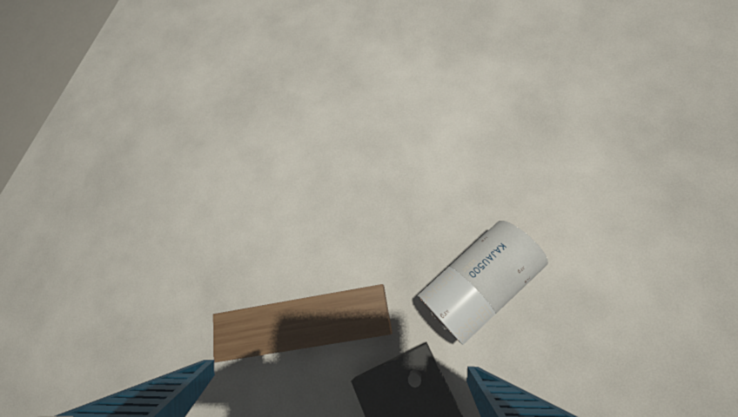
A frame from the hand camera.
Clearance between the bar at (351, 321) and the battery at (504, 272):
0.8 inches
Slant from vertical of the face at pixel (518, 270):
62°
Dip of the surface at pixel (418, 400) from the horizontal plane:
0°
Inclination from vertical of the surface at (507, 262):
84°
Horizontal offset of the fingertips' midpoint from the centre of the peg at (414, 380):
1.1 inches
